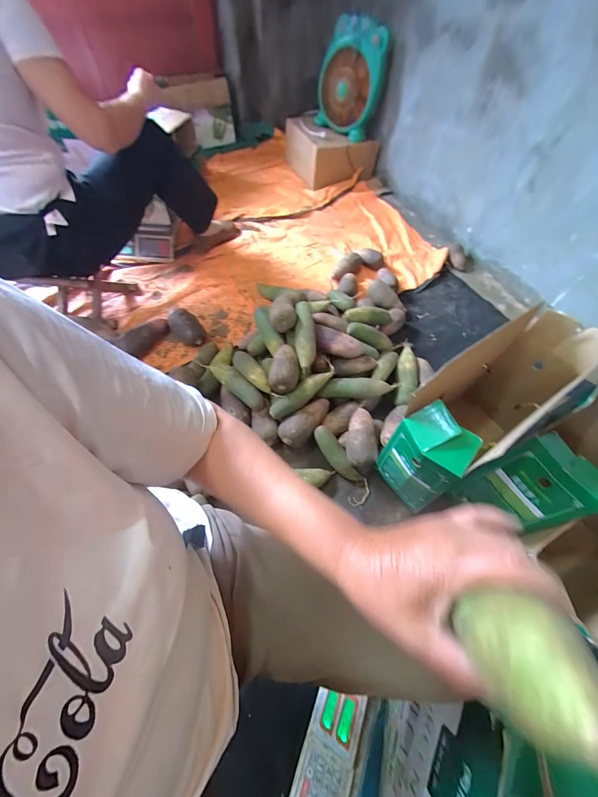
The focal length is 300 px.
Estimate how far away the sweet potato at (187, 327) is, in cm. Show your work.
Opposite edges: (173, 309), (200, 346)
True size ≈ 14.6 cm
Size in pixels = √((200 - 173)² + (346 - 309)²) = 46 px
Distance from the camera = focal length · true size / size in pixels = 300 · 14.6 / 46 = 95.2 cm
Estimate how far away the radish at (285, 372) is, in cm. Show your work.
Opposite edges: (283, 343), (283, 394)
True size ≈ 13.6 cm
Size in pixels = 394 - 343 = 51 px
Distance from the camera = focal length · true size / size in pixels = 300 · 13.6 / 51 = 80.0 cm
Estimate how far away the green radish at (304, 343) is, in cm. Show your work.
Opposite edges: (305, 301), (305, 377)
True size ≈ 21.1 cm
Size in pixels = 377 - 301 = 76 px
Distance from the camera = focal length · true size / size in pixels = 300 · 21.1 / 76 = 83.3 cm
